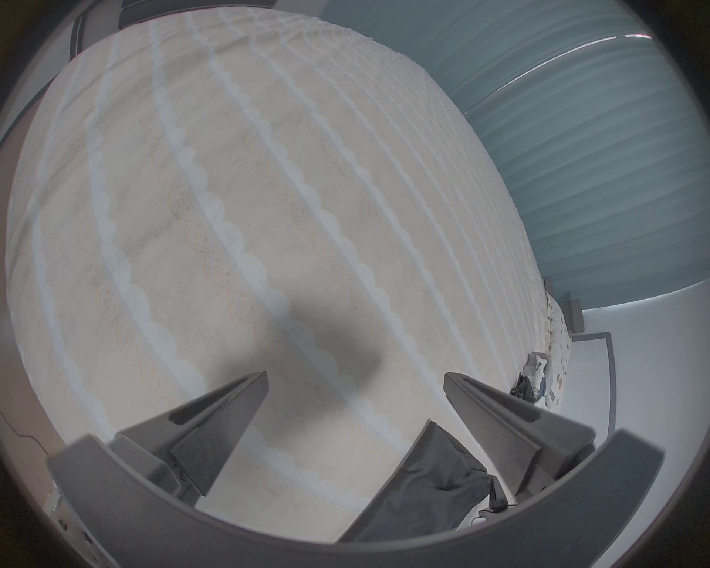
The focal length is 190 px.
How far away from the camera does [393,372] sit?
0.172 m

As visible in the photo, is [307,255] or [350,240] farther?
[350,240]

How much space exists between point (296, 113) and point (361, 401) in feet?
0.974

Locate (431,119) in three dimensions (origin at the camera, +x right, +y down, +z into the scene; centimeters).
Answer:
(19.6, -42.1, 37.4)

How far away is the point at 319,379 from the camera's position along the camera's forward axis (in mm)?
134

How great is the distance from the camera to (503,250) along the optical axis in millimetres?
435

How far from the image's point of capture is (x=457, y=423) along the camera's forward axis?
0.215 m

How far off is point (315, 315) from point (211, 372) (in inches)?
3.24

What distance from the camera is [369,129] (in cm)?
22.1

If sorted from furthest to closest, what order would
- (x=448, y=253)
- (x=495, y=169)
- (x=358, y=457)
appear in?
(x=495, y=169), (x=448, y=253), (x=358, y=457)

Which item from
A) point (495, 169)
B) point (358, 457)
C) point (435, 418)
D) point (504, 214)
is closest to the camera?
point (358, 457)

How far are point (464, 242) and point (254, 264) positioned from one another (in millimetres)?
316

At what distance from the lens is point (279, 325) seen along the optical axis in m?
0.127

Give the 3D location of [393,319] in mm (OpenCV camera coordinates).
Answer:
(38, 34, 182)

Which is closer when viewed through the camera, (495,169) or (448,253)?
(448,253)

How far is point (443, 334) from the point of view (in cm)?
22.2

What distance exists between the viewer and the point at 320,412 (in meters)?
0.129

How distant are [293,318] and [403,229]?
0.511 feet

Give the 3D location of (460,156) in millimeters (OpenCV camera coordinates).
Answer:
(283, -342, 412)

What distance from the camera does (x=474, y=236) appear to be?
1.081 feet

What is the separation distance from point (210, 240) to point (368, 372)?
0.523 ft

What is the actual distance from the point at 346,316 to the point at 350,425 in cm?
9.4

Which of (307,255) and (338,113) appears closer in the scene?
(307,255)
